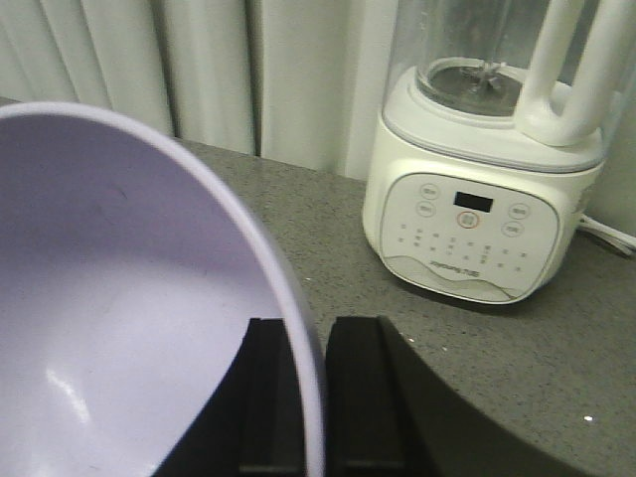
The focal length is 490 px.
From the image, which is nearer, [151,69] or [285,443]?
[285,443]

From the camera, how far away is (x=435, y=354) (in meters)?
0.449

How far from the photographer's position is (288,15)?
56.1 centimetres

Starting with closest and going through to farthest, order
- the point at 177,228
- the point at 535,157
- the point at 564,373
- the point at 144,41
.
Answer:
the point at 177,228 < the point at 535,157 < the point at 564,373 < the point at 144,41

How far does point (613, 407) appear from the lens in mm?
415

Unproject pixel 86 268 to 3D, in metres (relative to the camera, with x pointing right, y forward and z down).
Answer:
(-0.071, 0.154, 0.014)

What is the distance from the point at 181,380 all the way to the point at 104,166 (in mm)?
67

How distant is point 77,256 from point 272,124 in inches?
20.60

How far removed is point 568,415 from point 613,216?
279mm

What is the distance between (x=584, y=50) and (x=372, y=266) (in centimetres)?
27.9

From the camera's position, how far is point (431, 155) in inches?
16.15

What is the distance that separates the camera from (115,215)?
0.465 ft

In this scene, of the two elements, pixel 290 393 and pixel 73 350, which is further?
pixel 73 350

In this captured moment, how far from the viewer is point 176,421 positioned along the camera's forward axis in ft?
0.484

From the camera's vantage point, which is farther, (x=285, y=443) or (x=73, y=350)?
(x=73, y=350)

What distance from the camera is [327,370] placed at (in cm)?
9.1

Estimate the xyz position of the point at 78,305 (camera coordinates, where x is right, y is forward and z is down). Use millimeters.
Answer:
(-75, 156, 26)

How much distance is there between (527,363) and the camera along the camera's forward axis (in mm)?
447

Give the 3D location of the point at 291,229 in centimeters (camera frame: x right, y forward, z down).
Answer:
(-3.0, 58.0, 0.8)

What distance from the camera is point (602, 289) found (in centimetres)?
52.1

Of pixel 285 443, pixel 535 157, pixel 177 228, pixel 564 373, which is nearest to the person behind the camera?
pixel 285 443

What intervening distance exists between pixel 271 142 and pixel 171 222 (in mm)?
550

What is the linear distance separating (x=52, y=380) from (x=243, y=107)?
1.790ft
